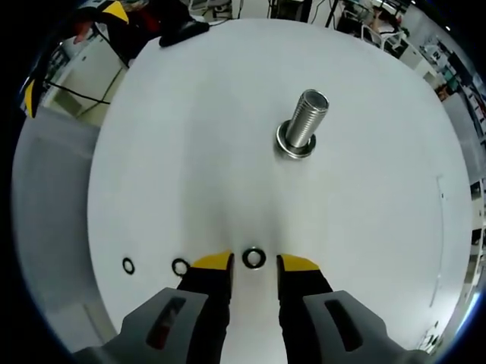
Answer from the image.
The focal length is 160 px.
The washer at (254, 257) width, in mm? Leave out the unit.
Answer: 19
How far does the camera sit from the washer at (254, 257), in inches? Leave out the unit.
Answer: 4.9
